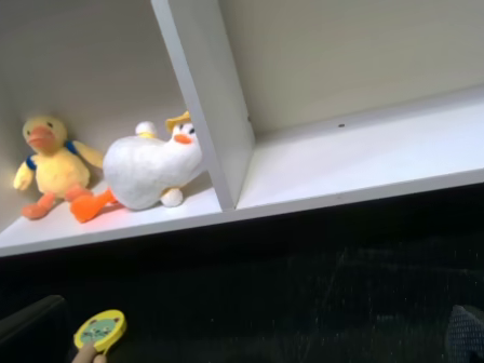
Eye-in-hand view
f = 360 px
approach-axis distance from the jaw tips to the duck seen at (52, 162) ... 0.34 meters.
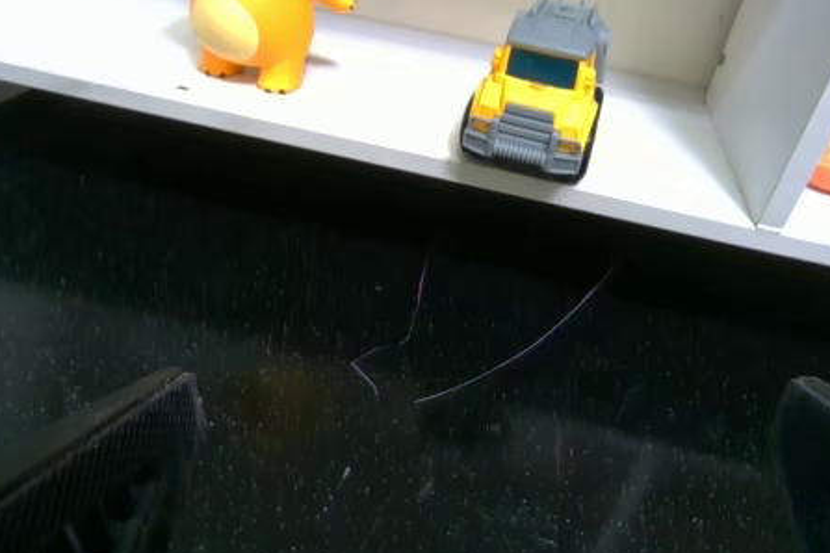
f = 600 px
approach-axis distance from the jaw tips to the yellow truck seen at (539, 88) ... 0.20 meters.
